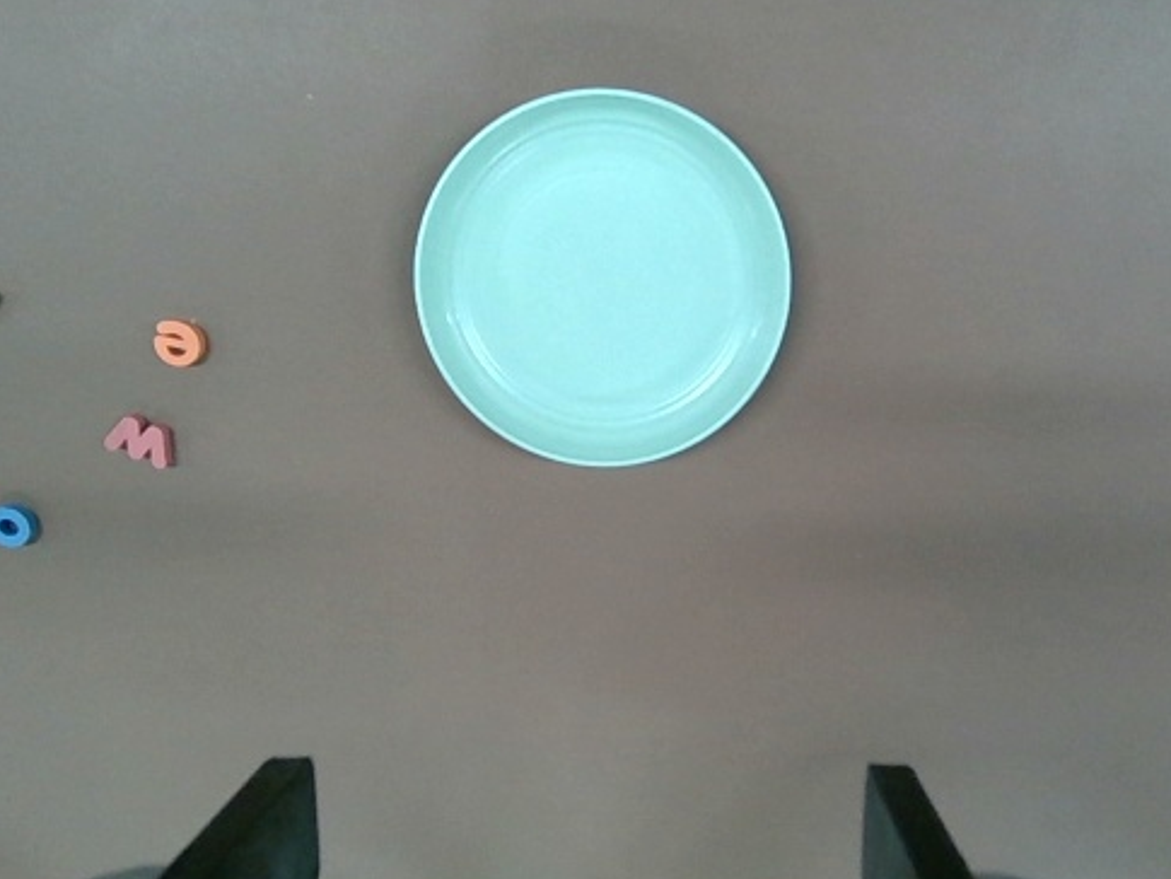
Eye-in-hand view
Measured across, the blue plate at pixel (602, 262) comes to 196 mm.
